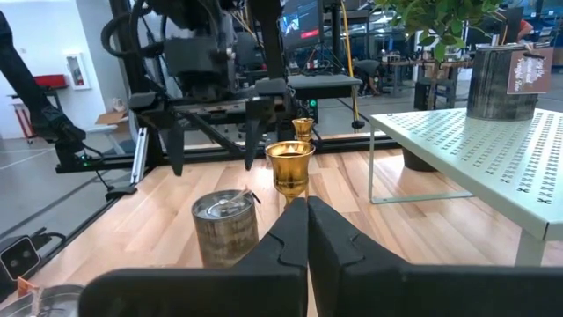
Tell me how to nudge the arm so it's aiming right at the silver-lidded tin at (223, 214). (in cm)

7.6 centimetres to the left, 11.9 centimetres down

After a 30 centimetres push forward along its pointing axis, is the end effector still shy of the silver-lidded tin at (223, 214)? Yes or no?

No

